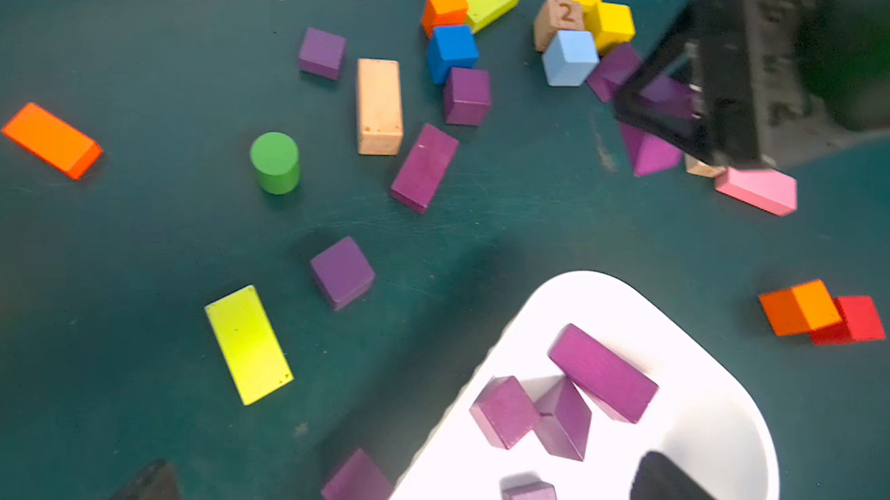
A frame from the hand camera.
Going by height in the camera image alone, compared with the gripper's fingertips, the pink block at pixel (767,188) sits higher.
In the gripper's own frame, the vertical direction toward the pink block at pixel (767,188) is down.
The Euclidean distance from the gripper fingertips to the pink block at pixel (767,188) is 40.9 cm.
